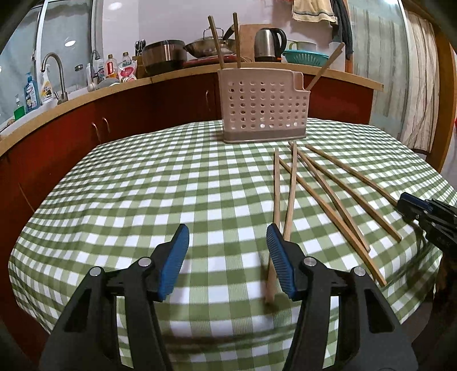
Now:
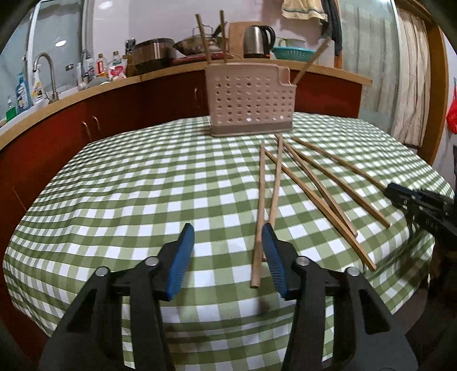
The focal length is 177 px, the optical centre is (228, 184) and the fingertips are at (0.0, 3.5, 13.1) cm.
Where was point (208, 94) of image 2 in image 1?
[221, 98]
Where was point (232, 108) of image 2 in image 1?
[245, 114]
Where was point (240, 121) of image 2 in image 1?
[253, 127]
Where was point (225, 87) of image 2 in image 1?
[238, 92]
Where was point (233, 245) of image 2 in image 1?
[247, 259]
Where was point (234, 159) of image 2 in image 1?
[248, 168]
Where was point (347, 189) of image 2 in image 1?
[361, 201]
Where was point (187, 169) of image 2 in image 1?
[199, 177]
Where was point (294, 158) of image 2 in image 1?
[308, 167]
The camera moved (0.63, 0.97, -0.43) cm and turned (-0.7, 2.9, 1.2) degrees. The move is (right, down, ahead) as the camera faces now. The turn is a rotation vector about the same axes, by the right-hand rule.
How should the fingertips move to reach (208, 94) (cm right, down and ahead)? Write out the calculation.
In image 1: (221, 98)
Lens distortion: too large to triangulate
Depth ~ 29.9 cm
Right of the camera ~ -3.8 cm
Down from the camera ~ -17.0 cm
Offset = (right, down, depth) - fingertips = (-3.8, -17.0, 29.9) - (0.0, 3.5, 13.1) = (-3.8, -20.5, 16.8) cm
Between the fingers? no
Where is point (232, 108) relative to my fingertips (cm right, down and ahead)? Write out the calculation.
In image 1: (245, 114)
Lens distortion: small
With the camera's turn undone = (245, 114) rotated by (0.7, -2.9, -1.2) degrees = (235, 111)
Shift in x = 235 - 232 = 3 px, too small to triangulate
Depth ~ 31.3 cm
Right of the camera ~ 0.7 cm
Down from the camera ~ -14.5 cm
Offset = (right, down, depth) - fingertips = (0.7, -14.5, 31.3) - (0.0, 3.5, 13.1) = (0.7, -18.0, 18.2) cm
Between the fingers? no
